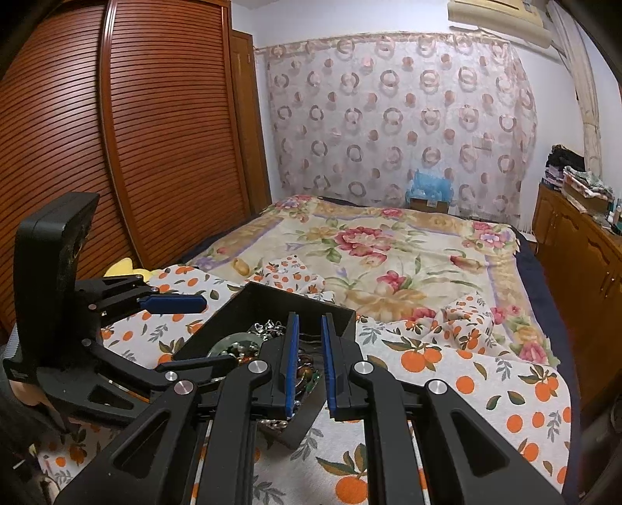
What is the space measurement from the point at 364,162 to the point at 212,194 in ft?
4.256

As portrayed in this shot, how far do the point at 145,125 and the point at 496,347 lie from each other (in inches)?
49.74

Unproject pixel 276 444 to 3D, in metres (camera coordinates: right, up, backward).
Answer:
(-0.029, -0.157, -0.162)

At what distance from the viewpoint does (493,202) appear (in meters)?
1.442

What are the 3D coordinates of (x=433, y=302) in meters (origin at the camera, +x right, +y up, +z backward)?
(0.374, -0.123, -0.649)

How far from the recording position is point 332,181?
6.762ft

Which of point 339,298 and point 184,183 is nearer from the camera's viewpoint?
point 339,298

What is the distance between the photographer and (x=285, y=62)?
1597 millimetres

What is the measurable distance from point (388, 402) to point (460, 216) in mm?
2002

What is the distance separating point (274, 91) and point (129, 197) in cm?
176.6

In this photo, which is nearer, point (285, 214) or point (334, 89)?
point (285, 214)

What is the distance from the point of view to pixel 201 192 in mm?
1040

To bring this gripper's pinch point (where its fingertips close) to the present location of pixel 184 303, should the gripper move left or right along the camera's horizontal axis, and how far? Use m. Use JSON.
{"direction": "left", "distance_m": 0.110}

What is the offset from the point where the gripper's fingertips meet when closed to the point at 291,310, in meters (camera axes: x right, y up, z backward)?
(-0.020, -0.015, -0.122)

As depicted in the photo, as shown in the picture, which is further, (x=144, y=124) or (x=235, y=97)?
(x=235, y=97)

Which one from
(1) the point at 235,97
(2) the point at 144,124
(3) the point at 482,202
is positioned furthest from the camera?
(3) the point at 482,202

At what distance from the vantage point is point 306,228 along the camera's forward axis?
1.208 meters

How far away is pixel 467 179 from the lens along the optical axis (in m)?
1.503

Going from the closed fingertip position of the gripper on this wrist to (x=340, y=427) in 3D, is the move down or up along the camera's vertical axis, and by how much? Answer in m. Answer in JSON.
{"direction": "down", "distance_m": 0.107}

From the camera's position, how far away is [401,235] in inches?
41.41

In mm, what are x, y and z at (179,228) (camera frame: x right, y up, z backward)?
(-587, 151, -960)

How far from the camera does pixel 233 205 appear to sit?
49.27 inches

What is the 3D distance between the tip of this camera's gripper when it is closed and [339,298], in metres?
0.591

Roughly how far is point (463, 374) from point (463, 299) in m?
0.467

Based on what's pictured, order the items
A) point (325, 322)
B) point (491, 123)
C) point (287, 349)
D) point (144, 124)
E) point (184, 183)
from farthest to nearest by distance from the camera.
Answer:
1. point (491, 123)
2. point (184, 183)
3. point (144, 124)
4. point (325, 322)
5. point (287, 349)

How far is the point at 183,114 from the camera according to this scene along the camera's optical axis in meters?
0.815

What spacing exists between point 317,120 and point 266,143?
0.554 m
